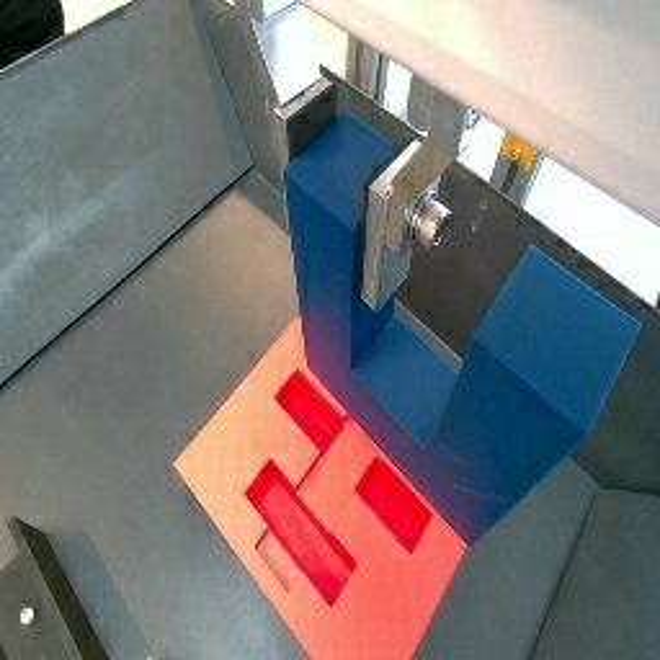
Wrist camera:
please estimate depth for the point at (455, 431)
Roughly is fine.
Approximately 5 in.
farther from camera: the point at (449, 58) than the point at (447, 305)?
No.
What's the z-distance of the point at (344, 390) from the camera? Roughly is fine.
Approximately 8 in.
